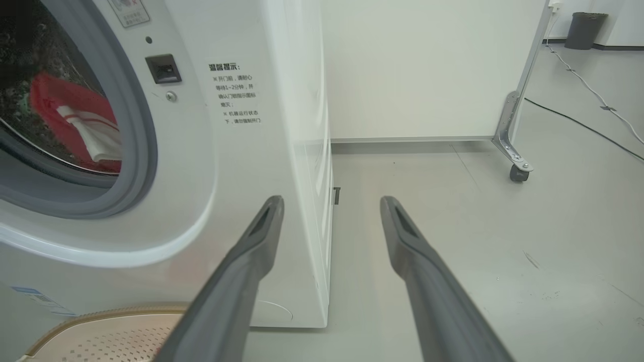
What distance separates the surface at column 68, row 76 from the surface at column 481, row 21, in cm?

84.6 centimetres

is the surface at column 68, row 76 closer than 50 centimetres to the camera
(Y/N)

Y

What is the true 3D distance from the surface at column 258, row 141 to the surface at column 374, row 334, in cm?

41.9 centimetres

